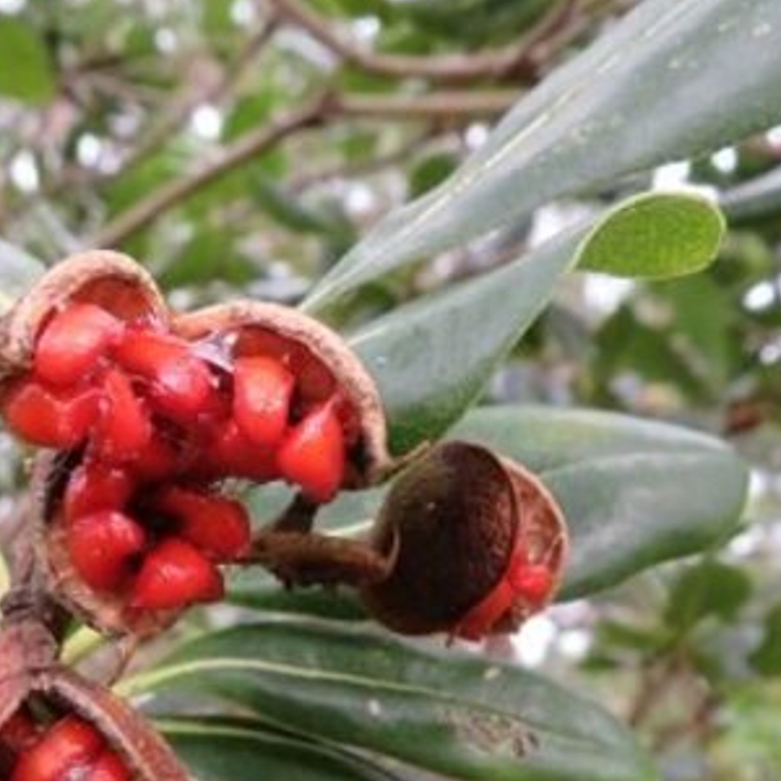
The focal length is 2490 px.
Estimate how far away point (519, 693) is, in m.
0.159
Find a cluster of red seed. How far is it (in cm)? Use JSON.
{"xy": [173, 443], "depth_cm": 13.3}
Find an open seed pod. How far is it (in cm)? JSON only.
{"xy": [464, 545], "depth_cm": 14.2}
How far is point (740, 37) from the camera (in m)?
0.132
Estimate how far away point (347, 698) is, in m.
0.157
